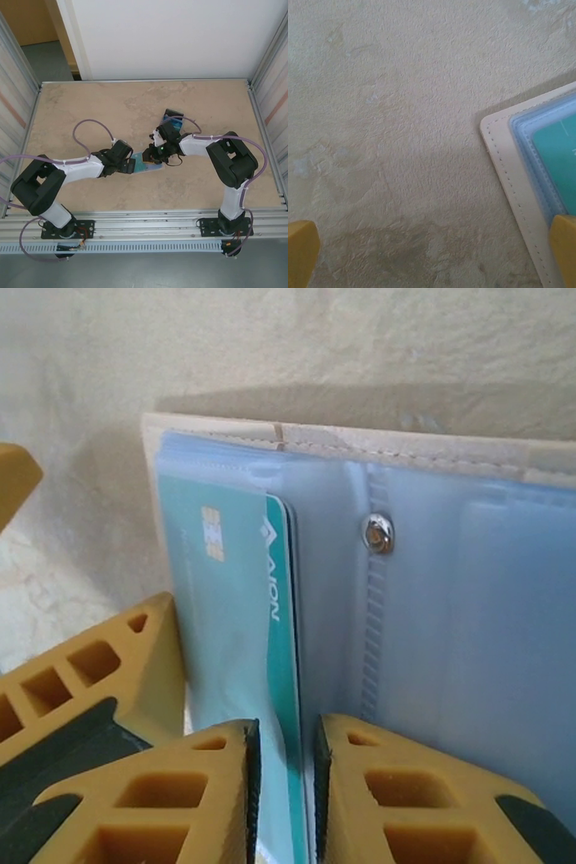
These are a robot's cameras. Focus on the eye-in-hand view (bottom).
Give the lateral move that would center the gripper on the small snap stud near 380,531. right: 1.5 cm
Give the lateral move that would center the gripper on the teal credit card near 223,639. left: 1.5 cm
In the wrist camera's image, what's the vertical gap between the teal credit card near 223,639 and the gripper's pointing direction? up: 0.6 cm
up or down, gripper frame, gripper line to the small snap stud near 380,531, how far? up: 4.0 cm
